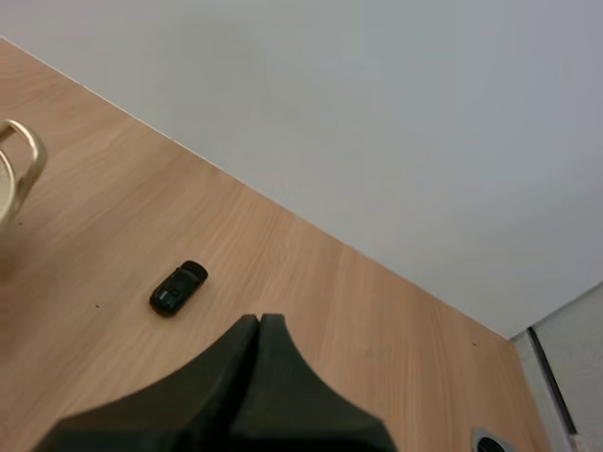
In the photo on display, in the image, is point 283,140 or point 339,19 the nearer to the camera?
point 339,19

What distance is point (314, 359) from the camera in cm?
37.4

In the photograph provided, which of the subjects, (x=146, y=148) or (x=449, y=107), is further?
(x=146, y=148)

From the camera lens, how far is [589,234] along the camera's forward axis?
1.520 ft

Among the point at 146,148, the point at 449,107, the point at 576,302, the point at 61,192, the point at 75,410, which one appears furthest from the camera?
the point at 576,302

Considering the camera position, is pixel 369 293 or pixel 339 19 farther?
pixel 369 293

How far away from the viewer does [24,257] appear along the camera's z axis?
0.299m

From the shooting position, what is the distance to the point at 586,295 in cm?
51.9

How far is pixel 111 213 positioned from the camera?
0.373 m

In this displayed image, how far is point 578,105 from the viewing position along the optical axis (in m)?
0.384

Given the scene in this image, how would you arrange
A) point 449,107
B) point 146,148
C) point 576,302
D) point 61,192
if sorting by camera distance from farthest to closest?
point 576,302, point 146,148, point 449,107, point 61,192

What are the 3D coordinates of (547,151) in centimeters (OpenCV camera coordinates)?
(28.1, -9.1, 41.6)

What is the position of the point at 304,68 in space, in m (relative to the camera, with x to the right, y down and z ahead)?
(0.001, -0.185, 0.417)

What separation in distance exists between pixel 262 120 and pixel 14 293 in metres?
0.314

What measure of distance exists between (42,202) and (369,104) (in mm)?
355

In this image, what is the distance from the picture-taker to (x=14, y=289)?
10.97 inches

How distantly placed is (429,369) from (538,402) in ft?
0.644

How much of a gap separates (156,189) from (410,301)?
1.220ft

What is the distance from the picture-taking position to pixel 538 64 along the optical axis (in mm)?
370

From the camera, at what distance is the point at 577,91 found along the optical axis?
37.7cm

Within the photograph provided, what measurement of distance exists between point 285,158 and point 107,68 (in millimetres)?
256

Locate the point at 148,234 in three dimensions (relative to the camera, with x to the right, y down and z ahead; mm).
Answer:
(-161, 4, 378)

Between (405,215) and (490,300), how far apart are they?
0.202 m
